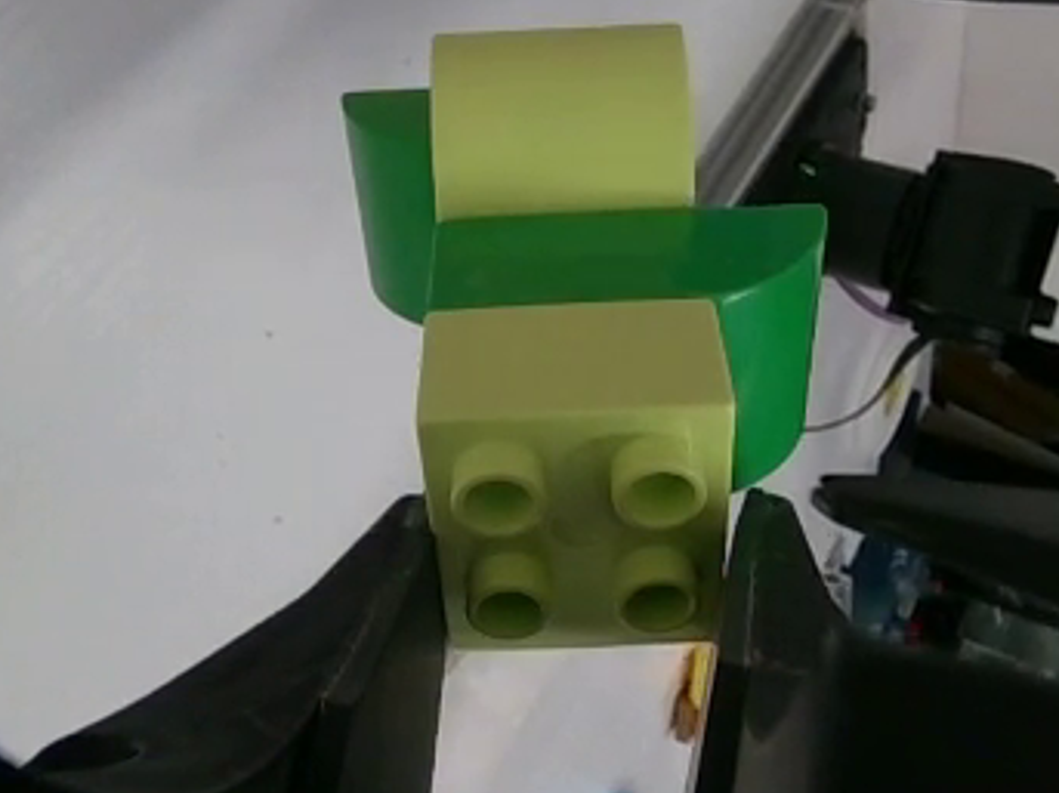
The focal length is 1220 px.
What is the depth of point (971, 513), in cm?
17.5
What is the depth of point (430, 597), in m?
0.130
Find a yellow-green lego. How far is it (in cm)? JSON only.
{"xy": [575, 421], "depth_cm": 12.1}
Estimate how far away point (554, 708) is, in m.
0.573
